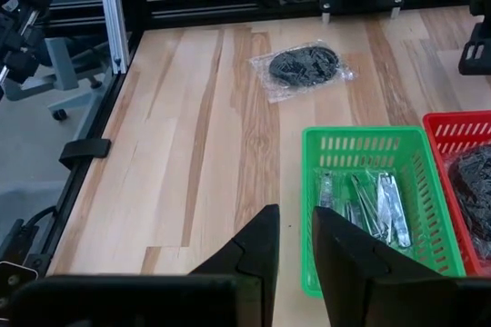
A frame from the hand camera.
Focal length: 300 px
Which direction and how far sideways to align the fingertips with the red basket near (458, 130)? No need to be exact.
right 18 centimeters

How far past the fingertips, in the pointing direction, is the red basket near (458, 130)? No need to be exact.
19 centimeters

